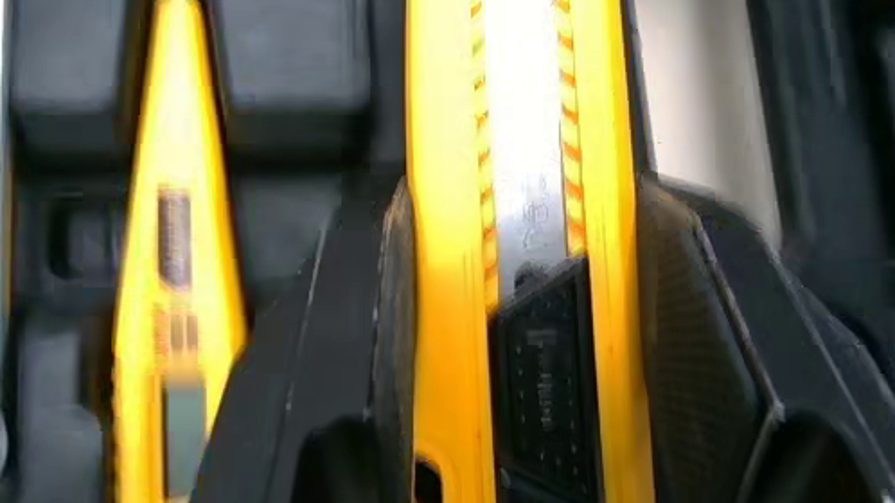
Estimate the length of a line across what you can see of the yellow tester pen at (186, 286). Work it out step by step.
Actual size ≈ 1.7 cm
Endpoints: (121, 280), (239, 292)
Size in pixels = √((239 - 121)² + (292 - 280)²) = 119 px
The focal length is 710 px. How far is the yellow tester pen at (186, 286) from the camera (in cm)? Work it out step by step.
Distance from the camera = focal length × actual size / size in pixels = 710 × 1.7 / 119 = 10.1 cm
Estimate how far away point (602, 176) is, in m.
0.090
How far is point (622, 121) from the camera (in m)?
0.092
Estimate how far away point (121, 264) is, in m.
0.105
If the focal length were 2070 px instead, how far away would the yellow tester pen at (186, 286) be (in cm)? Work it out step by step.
Distance from the camera = focal length × actual size / size in pixels = 2070 × 1.7 / 119 = 29.6 cm
